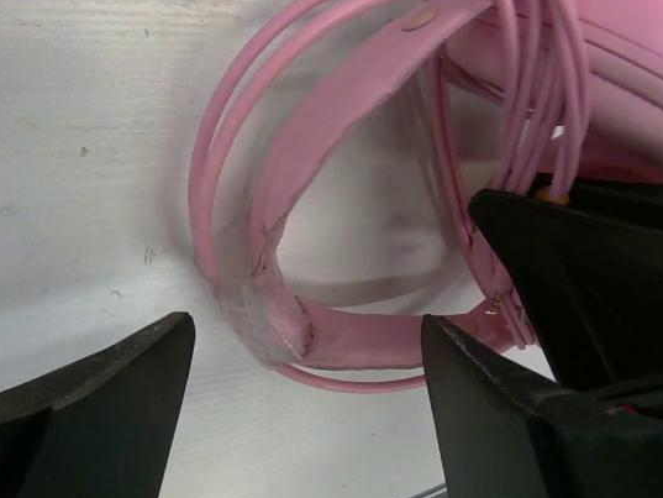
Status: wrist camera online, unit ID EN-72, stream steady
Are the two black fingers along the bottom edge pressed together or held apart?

They are held apart, with a clear gap between them.

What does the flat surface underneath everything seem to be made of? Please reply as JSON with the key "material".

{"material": "wood"}

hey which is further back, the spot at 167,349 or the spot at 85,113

spot at 85,113

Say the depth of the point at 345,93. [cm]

14.4

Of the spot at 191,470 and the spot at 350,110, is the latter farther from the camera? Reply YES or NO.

NO.

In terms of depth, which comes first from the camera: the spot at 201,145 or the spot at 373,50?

spot at 373,50

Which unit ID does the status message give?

The status message gives the unit ID as EN-72.

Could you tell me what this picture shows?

A curved pink strap and several thin pink cords lie on a pale, wood-grained surface, with black gripper parts around the bottom and right edges.

